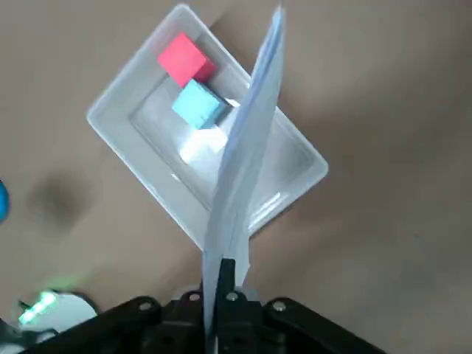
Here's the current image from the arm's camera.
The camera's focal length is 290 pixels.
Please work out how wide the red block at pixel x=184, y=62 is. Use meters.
0.079 m
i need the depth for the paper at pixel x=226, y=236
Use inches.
5.0 in
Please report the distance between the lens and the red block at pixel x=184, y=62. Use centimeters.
45.3 cm
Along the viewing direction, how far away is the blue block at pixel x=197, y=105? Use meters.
0.461 m
